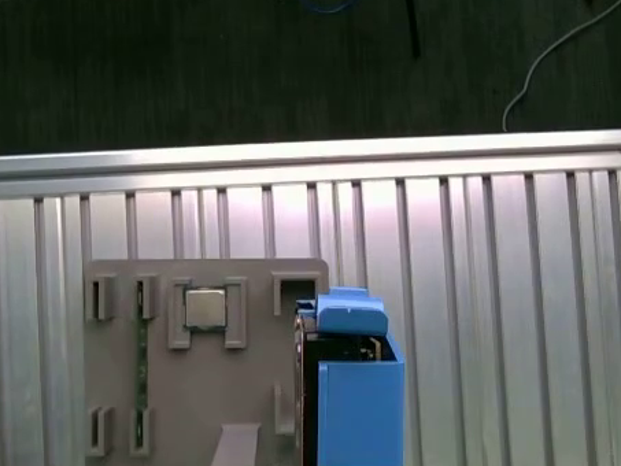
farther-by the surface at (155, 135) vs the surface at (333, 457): 46 inches
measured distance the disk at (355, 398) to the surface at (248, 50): 51 inches
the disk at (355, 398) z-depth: 4 inches
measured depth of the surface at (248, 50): 52 inches
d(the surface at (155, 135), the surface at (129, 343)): 36 inches
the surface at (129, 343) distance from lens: 18 inches
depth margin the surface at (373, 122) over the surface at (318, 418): 48 inches
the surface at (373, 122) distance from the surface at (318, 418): 50 inches
